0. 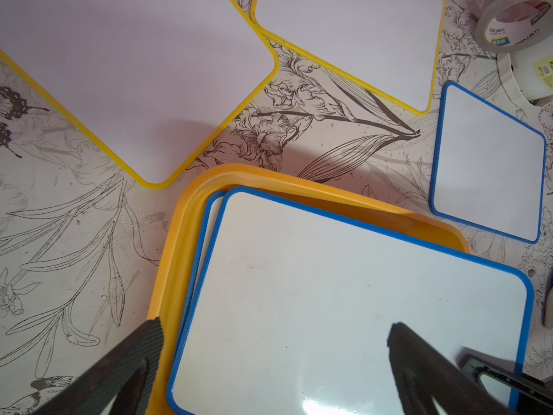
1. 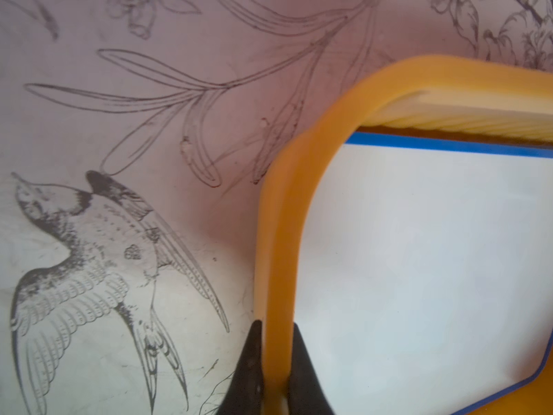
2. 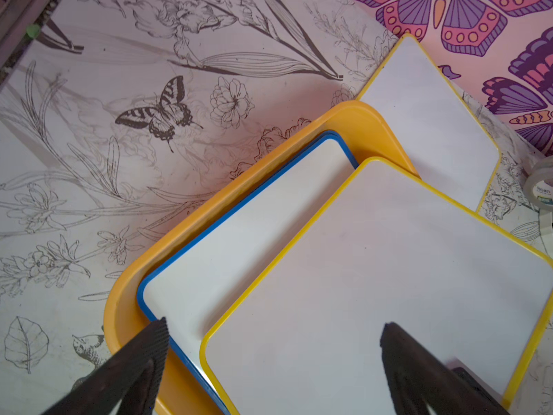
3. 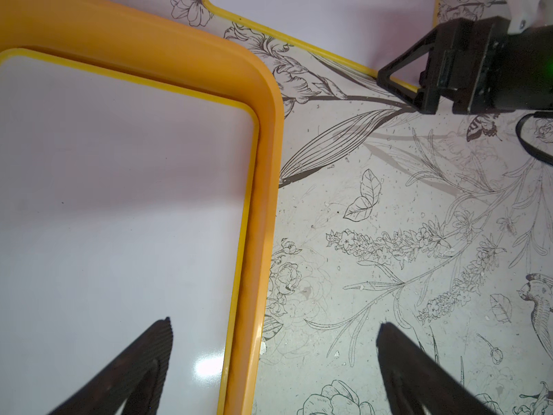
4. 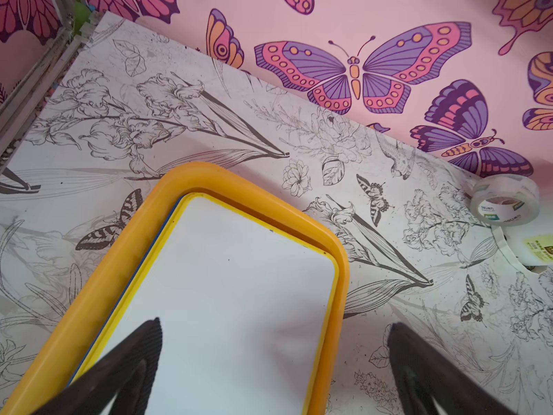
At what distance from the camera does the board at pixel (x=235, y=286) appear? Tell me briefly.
Around 270 mm.
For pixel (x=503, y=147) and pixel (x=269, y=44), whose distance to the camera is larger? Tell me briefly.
Pixel (x=503, y=147) is the more distant one.
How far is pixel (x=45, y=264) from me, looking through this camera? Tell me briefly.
That's 253 mm.
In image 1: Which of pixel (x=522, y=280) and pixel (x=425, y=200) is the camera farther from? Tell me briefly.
It's pixel (x=522, y=280).
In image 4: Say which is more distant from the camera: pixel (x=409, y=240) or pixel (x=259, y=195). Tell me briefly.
pixel (x=409, y=240)
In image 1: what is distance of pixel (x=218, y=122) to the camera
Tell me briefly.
The depth is 113 mm.
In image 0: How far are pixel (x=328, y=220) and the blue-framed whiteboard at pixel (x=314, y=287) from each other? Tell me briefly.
About 59 mm.
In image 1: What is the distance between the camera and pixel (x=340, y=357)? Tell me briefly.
That's 142 mm.
